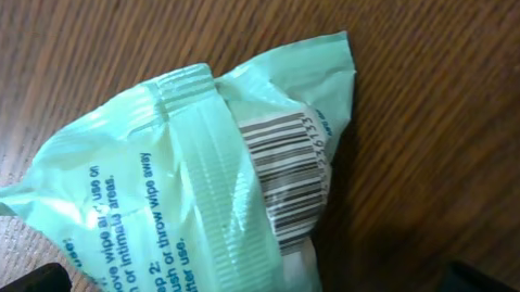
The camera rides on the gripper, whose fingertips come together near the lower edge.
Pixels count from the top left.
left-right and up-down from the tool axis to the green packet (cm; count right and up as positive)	(-1.4, 4.3)
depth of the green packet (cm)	5.6
